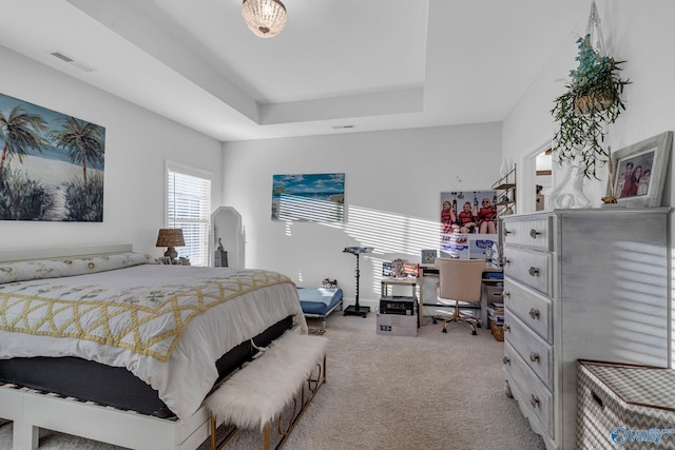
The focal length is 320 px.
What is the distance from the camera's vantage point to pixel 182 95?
3.54 meters

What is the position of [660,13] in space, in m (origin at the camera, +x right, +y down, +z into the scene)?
(1.50, -0.98, 1.47)

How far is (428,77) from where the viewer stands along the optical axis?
3164mm

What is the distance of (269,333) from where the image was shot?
2518mm

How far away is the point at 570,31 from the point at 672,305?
207cm

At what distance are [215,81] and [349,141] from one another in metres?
2.09

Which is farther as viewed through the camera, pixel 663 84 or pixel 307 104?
pixel 307 104

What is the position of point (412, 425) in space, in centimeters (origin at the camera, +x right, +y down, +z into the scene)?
(48, 128, 202)

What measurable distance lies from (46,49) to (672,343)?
14.8ft

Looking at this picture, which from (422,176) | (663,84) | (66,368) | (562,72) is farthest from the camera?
(422,176)

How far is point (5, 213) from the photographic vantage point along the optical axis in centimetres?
265

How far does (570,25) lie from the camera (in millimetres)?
2320

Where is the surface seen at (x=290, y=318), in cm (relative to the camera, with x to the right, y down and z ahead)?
(-43, 86, 290)

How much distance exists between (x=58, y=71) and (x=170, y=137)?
4.67 ft

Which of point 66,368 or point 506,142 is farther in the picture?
point 506,142

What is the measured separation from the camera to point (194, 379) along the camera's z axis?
156 cm

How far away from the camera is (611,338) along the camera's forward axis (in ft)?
4.74

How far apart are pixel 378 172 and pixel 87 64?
355cm

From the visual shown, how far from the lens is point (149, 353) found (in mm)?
1514

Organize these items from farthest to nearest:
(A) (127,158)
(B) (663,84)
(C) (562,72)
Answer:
(A) (127,158), (C) (562,72), (B) (663,84)

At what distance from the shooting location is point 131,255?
3.40 m

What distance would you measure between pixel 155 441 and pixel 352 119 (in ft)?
12.7

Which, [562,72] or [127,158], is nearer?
[562,72]
